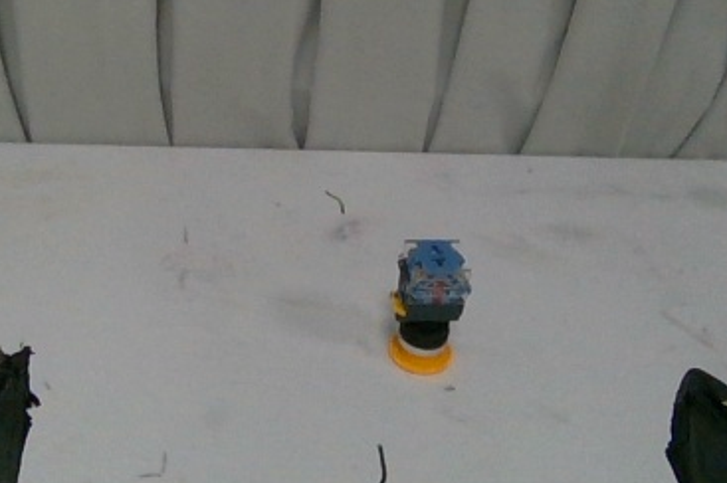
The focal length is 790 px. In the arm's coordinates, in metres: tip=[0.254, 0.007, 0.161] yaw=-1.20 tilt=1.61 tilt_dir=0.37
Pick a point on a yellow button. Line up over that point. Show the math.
Yellow button: at (428, 305)
Where the gripper would land: below the image
Offset right in the image: about 0.086 m
Offset up in the image: about 0.278 m
Image right, in the arm's axes = (cos(yaw), sin(yaw)) = (cos(-1.20), sin(-1.20)) = (0.362, -0.932)
Image up, in the arm's axes = (-sin(yaw), cos(yaw)) = (0.932, 0.362)
Move = offset right * image right + offset up * image up = 0.086 * (0.362, -0.932) + 0.278 * (0.932, 0.362) = (0.290, 0.020) m
Target = tip + move = (0.254, 0.007) + (0.290, 0.020) = (0.544, 0.027) m
Length of the move = sqrt(0.290^2 + 0.020^2) = 0.291 m
Lined up before moving (within 0.02 m)? 0.291 >= 0.02, so no
